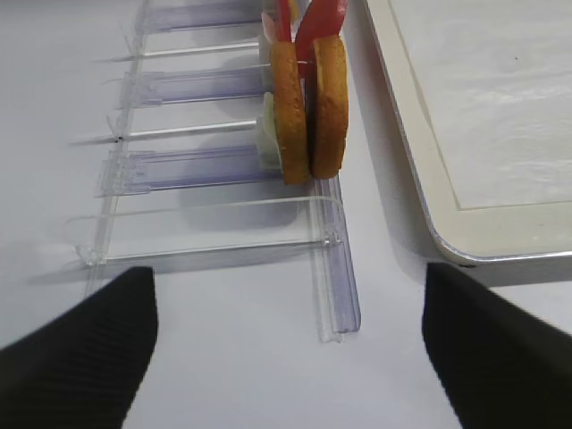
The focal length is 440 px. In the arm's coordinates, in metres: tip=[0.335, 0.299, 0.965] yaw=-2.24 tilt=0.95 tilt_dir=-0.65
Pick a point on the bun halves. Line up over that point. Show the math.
Bun halves: at (331, 107)
Going straight down, the gripper lands at: (295, 395)
Gap right in the image ≈ 0.024 m
Gap up in the image ≈ 0.142 m
Image right, in the arm's axes = (cos(yaw), sin(yaw)) = (cos(-2.24), sin(-2.24)) = (-0.620, -0.784)
Image up, in the arm's axes = (-sin(yaw), cos(yaw)) = (0.784, -0.620)
Move = gap right * image right + gap up * image up = 0.024 * (-0.620, -0.784) + 0.142 * (0.784, -0.620) = (0.096, -0.107) m
Goal = tip + move = (0.335, 0.299) + (0.096, -0.107) = (0.431, 0.192) m
Length of the move = sqrt(0.096^2 + (-0.107)^2) = 0.144 m
Lined up to begin with (within 0.02 m)? 0.144 >= 0.02, so no
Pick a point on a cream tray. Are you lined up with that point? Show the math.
Cream tray: at (419, 171)
Going straight down, the gripper lands at: (295, 395)
Gap right in the image ≈ 0.097 m
Gap up in the image ≈ 0.153 m
Image right, in the arm's axes = (cos(yaw), sin(yaw)) = (cos(-2.24), sin(-2.24)) = (-0.620, -0.784)
Image up, in the arm's axes = (-sin(yaw), cos(yaw)) = (0.784, -0.620)
Move = gap right * image right + gap up * image up = 0.097 * (-0.620, -0.784) + 0.153 * (0.784, -0.620) = (0.060, -0.171) m
Goal = tip + move = (0.335, 0.299) + (0.060, -0.171) = (0.395, 0.128) m
Length of the move = sqrt(0.060^2 + (-0.171)^2) = 0.181 m
Lined up (within 0.02 m)? 0.181 >= 0.02, so no
